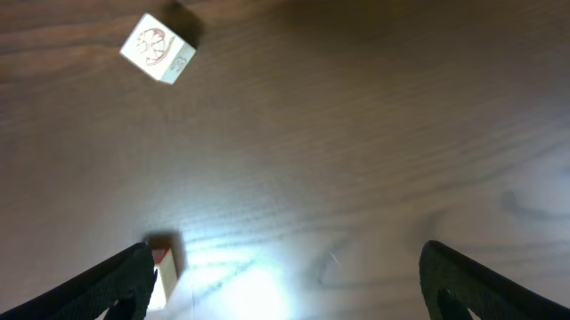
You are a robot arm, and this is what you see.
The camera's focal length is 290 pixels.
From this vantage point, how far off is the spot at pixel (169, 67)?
Approx. 18.5 centimetres.
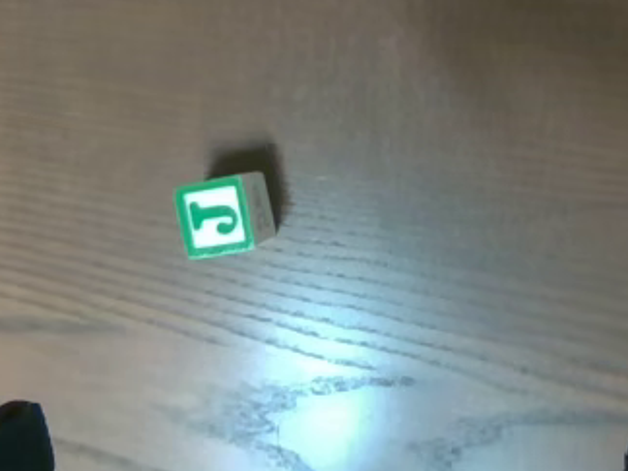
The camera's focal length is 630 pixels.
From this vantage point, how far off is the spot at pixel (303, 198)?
Approx. 27.4 centimetres.
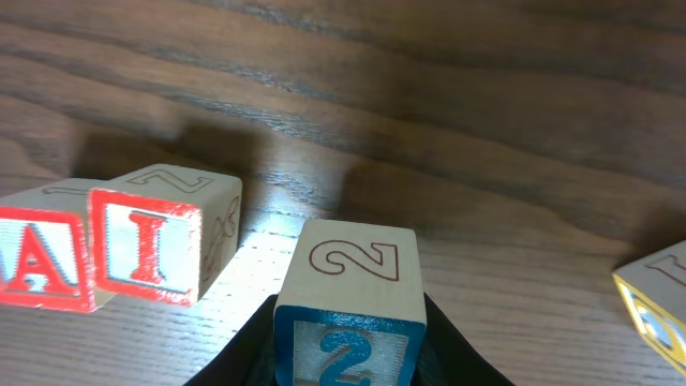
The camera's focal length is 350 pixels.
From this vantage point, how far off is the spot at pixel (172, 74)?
Approx. 10.8 centimetres.
